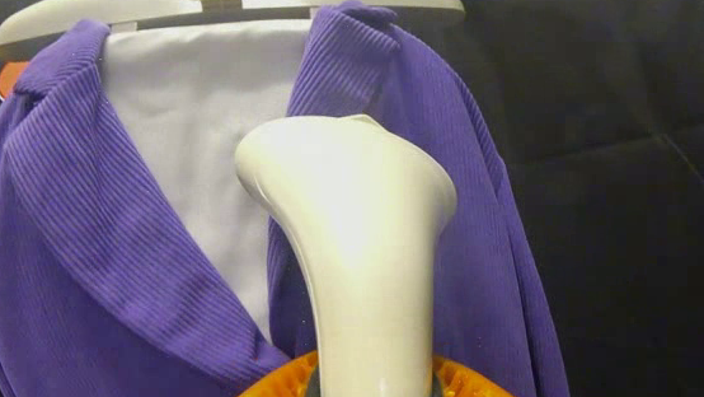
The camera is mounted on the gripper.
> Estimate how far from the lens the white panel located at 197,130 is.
22.4 centimeters.
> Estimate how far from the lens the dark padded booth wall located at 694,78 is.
39.4 centimeters.
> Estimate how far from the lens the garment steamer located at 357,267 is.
12.5 centimeters.
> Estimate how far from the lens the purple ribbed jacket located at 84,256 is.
16.2 centimeters.
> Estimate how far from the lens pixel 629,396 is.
49.4 centimeters.
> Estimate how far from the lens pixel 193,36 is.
22.8 centimeters.
